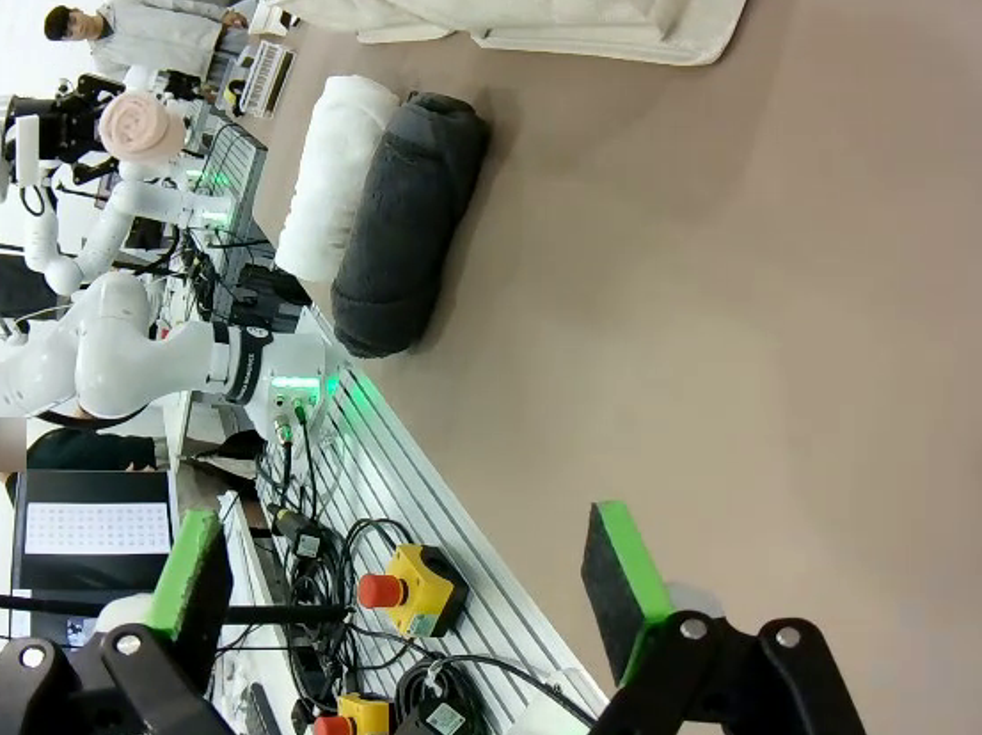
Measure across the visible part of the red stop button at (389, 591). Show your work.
Actual size ≈ 5.1 cm
Edges: (357, 591), (407, 591)
Size in the image = 407 - 357 = 50 px
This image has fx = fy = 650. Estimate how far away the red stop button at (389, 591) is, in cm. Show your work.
Depth = focal length · actual size / size in the image = 650 · 5.1 / 50 = 66.3 cm
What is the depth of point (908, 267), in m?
0.203
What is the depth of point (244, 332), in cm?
99.7
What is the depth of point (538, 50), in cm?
43.8
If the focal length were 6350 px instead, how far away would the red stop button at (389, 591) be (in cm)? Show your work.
Depth = focal length · actual size / size in the image = 6350 · 5.1 / 50 = 647.7 cm
